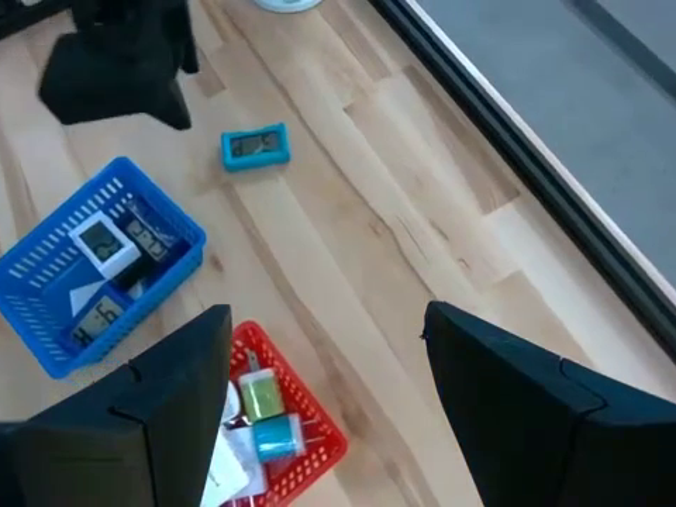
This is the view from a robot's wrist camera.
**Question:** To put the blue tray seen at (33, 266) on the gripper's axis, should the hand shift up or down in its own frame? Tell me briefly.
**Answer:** Go down.

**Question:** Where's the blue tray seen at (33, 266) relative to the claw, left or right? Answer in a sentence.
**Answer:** With the gripper as reference, the blue tray seen at (33, 266) sits to the left.

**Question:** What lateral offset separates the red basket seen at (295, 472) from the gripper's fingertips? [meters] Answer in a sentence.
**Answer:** Compared with the fingertips, the red basket seen at (295, 472) sits off to the side by 0.012m to the left.

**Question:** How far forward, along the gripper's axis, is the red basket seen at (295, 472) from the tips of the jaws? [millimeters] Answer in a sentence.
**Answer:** Looking down the gripper's axis, the fingertips are behind the red basket seen at (295, 472) by 148mm.

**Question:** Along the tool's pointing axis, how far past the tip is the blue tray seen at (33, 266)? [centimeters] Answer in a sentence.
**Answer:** The axial distance from the jaws to the blue tray seen at (33, 266) is 26.3cm.

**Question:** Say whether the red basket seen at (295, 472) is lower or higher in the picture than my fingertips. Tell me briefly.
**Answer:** The red basket seen at (295, 472) is lower in the picture.

